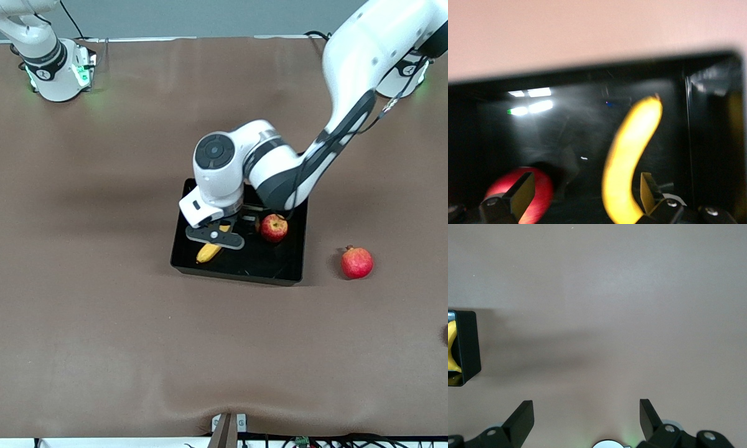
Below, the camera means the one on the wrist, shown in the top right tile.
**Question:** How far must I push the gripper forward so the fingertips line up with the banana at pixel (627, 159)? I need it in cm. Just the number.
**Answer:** 5.8

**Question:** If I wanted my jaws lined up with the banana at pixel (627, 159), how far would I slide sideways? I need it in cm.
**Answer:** 4.6 to the right

